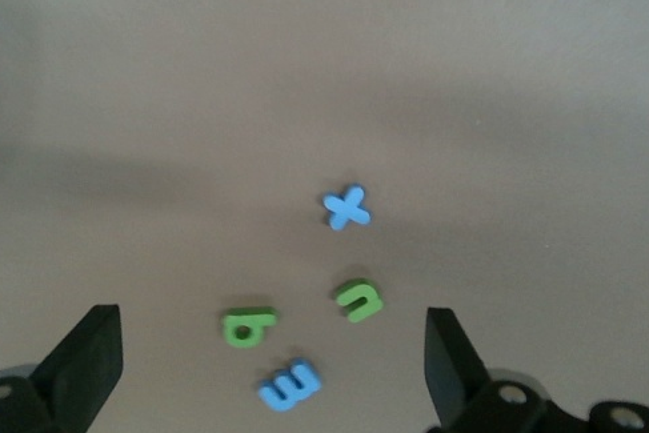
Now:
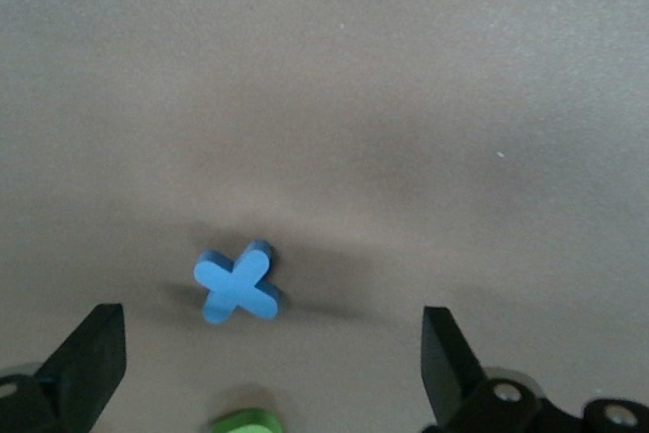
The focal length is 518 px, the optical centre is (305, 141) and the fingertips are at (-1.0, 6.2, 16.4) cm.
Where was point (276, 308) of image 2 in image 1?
[369, 217]
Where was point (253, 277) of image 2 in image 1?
[356, 202]
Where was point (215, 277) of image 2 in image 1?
[335, 204]
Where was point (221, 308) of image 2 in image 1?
[340, 221]
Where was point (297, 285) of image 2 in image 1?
[378, 205]
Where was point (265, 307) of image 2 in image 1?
[363, 217]
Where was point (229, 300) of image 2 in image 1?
[344, 216]
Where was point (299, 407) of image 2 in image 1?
[384, 275]
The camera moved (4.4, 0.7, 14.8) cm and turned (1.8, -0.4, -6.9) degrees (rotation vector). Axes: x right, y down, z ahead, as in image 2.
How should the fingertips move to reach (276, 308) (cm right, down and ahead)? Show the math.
Match in image 1: (369, 217)
Lens distortion: small
Without the rotation = (369, 217) rotated by (-1.8, 0.4, 6.9) degrees = (362, 241)
Parallax in x = 362 - 276 = 86 px
Pixels from centre = 362 - 305 = 57 px
Depth = (focal length · move right - pixels from centre · move ahead) / parallax = (518 · 4.4 - 57 · 14.8) / 86 = (2279.2 - 843.6) / 86 = 1435.6 / 86 = 16.7 cm
Right of the camera = (x - centre x) · depth / focal length = (276 - 305) · 16.7 / 518 = -0.9 cm
Down from the camera = (y - centre y) · depth / focal length = (308 - 141) · 16.7 / 518 = 5.4 cm
From the fingertips = (right, down, depth) - fingertips = (-0.9, 5.4, 16.7) - (-1.0, 6.2, 16.4) = (0.1, -0.8, 0.3) cm
Between the fingers? yes
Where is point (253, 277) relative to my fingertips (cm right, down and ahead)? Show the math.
Match in image 1: (356, 202)
Lens distortion: small
Without the rotation = (356, 202) rotated by (-1.8, 0.4, 6.9) degrees = (351, 225)
Parallax in x = 351 - 253 = 98 px
Pixels from centre = 351 - 305 = 46 px
Depth = (focal length · move right - pixels from centre · move ahead) / parallax = (518 · 4.4 - 46 · 14.8) / 98 = (2279.2 - 680.8) / 98 = 1598.4 / 98 = 16.3 cm
Right of the camera = (x - centre x) · depth / focal length = (253 - 305) · 16.3 / 518 = -1.6 cm
Down from the camera = (y - centre y) · depth / focal length = (277 - 141) · 16.3 / 518 = 4.3 cm
From the fingertips = (right, down, depth) - fingertips = (-1.6, 4.3, 16.3) - (-1.0, 6.2, 16.4) = (-0.6, -1.9, -0.1) cm
Between the fingers? no
